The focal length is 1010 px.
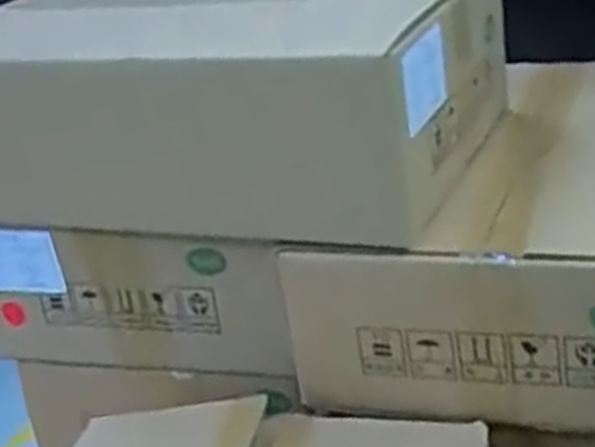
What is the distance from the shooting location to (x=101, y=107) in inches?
29.78

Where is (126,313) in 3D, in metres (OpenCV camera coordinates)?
(-0.146, 0.077, 0.881)

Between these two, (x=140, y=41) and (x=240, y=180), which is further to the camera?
(x=140, y=41)

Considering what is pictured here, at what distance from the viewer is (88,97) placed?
2.475ft

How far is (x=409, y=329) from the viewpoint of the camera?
743 mm

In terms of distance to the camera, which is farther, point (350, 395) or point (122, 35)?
point (122, 35)

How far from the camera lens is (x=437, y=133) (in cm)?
75.4

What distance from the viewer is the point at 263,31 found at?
2.827ft

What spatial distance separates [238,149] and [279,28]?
0.532 ft

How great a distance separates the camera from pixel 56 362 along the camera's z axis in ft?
3.085

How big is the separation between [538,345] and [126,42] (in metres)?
0.461

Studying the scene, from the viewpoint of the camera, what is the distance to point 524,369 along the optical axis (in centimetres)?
72.2

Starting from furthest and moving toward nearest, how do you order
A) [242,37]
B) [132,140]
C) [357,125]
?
[242,37], [132,140], [357,125]

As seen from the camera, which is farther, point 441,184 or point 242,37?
point 242,37

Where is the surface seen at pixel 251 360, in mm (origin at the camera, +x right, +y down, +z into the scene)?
(-39, 116, 858)

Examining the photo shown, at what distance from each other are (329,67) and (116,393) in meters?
0.413

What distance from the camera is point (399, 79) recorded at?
26.47 inches

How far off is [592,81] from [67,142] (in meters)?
0.517

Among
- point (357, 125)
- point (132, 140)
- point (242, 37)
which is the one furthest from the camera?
point (242, 37)

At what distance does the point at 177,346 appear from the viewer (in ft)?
2.900

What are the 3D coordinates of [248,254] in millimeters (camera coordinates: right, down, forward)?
(-39, 25, 810)

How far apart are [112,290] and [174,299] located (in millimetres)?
57

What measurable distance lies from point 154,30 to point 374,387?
14.46 inches
